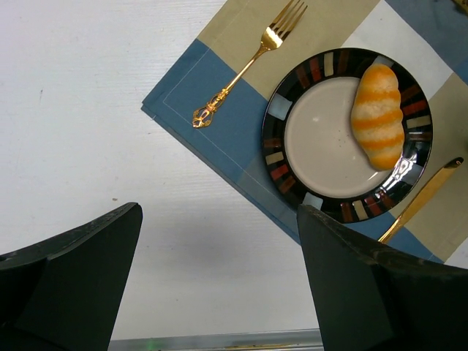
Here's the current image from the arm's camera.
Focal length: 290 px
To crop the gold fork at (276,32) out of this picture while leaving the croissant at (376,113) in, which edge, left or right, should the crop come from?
left
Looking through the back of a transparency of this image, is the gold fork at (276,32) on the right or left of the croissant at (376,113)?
right
